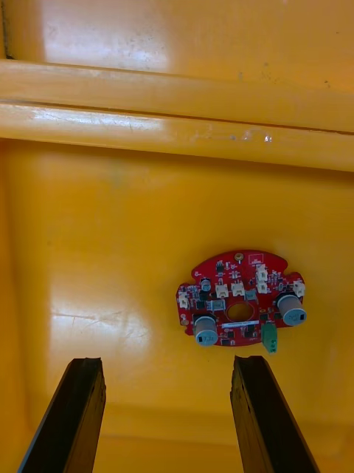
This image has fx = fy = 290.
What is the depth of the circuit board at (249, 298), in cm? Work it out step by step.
Actual size: about 9.1 cm
Opposite edges: (176, 298), (302, 298)
Apparent size = 302 - 176 = 126 px
Depth = focal length * actual size / apparent size = 290 * 9.1 / 126 = 20.9 cm
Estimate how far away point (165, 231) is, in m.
0.21
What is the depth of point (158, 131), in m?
0.12
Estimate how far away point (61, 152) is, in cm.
19.0
